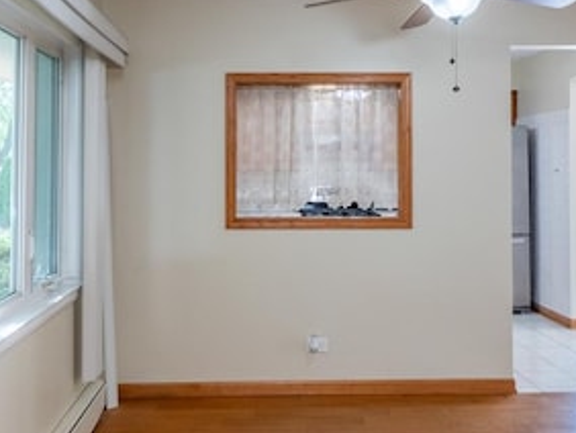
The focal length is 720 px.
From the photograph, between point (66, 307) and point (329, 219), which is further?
point (329, 219)

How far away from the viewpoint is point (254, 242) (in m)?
4.57

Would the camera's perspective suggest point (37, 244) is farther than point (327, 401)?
No

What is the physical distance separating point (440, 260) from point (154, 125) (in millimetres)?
1981

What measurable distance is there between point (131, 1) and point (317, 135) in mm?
1412

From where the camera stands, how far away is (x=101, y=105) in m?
4.06

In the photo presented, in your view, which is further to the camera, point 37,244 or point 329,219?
point 329,219

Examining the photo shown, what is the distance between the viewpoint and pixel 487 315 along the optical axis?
447 centimetres

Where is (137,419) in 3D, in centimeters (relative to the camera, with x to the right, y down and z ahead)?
(-84, 115, 414)

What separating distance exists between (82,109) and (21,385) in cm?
161

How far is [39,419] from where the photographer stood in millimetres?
3262

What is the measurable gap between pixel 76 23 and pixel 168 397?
2356mm

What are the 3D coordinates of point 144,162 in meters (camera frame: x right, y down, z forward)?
(-0.88, -0.33, 4.59)

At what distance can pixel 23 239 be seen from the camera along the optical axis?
3436 millimetres

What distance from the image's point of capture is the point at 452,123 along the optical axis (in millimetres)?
4492

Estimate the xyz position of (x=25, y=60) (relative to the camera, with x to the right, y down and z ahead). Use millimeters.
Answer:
(-1180, -706, 3424)

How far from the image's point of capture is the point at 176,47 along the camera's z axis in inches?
181

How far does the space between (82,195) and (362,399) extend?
2.04 meters

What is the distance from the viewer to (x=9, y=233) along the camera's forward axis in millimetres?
3364

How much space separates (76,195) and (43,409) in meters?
1.21

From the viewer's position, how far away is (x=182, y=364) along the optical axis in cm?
459
